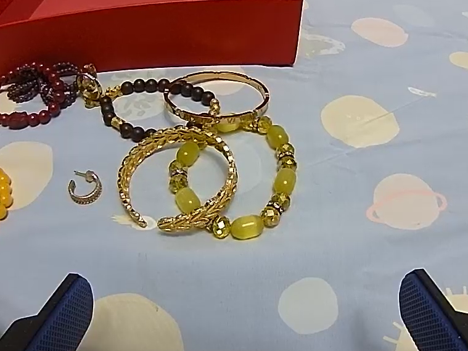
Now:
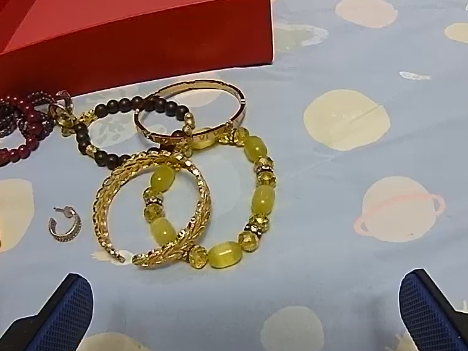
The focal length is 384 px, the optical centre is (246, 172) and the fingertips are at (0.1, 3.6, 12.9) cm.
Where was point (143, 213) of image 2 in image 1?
[168, 183]
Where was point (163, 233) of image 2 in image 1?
[188, 202]
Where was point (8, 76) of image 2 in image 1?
[32, 45]
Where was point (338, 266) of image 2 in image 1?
[352, 247]
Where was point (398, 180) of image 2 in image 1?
[406, 177]
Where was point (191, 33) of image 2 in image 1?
[220, 27]
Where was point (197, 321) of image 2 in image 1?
[218, 287]
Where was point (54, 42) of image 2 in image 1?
[84, 16]
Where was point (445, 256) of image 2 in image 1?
[447, 248]
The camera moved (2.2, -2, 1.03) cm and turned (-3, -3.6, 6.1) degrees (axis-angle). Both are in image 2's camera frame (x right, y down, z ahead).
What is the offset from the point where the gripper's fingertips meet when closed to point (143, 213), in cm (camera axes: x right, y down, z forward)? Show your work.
Same point in image 1: (168, 183)
Lens distortion: small
Without the rotation = (168, 183) rotated by (3, 3.6, -6.1) degrees = (193, 170)
Parallax in x = 193 - 143 = 50 px
Pixels from centre = 193 - 246 = -53 px
Depth = (focal length * move right - pixels from centre * move ahead) / parallax = (384 * 2.2 - (-53) * 1.03) / 50 = (844.8 - (-54.59)) / 50 = 899.39 / 50 = 18.0 cm
Right of the camera ≈ -5.0 cm
Down from the camera ≈ 1.9 cm
Offset = (right, down, depth) - fingertips = (-5.0, 1.9, 18.0) - (0.1, 3.6, 12.9) = (-5.1, -1.7, 5.1) cm
Would closing now pinch that exact spot? no
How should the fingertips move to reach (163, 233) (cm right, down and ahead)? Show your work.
Same point in image 1: (188, 202)
Lens distortion: small
Without the rotation = (188, 202) rotated by (3, 3.6, -6.1) degrees = (215, 186)
Parallax in x = 215 - 163 = 52 px
Pixels from centre = 215 - 246 = -31 px
Depth = (focal length * move right - pixels from centre * move ahead) / parallax = (384 * 2.2 - (-31) * 1.03) / 52 = (844.8 - (-31.93)) / 52 = 876.73 / 52 = 16.9 cm
Right of the camera = (x - centre x) * depth / focal length = (163 - 246) * 16.9 / 384 = -3.7 cm
Down from the camera = (y - centre y) * depth / focal length = (233 - 172) * 16.9 / 384 = 2.7 cm
Offset = (right, down, depth) - fingertips = (-3.7, 2.7, 16.9) - (0.1, 3.6, 12.9) = (-3.8, -0.9, 4.0) cm
Would closing now pinch that exact spot? no
